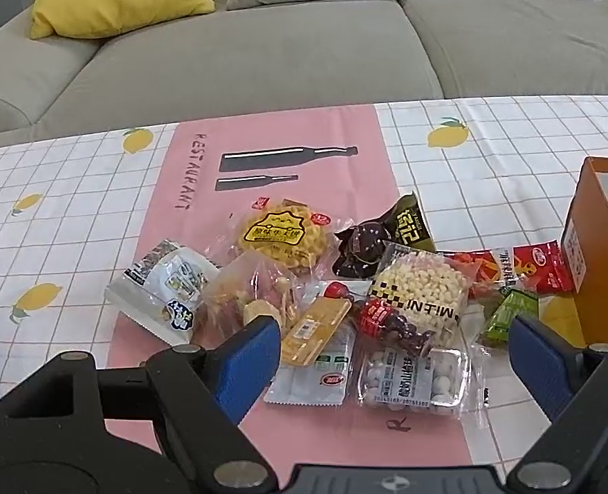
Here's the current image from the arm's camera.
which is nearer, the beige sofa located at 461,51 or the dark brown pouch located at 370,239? dark brown pouch
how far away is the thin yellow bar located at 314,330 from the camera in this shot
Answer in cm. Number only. 38.5
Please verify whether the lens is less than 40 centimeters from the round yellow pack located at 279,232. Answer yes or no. no
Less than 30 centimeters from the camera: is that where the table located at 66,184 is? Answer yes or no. no
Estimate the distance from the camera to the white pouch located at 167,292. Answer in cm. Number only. 42.5
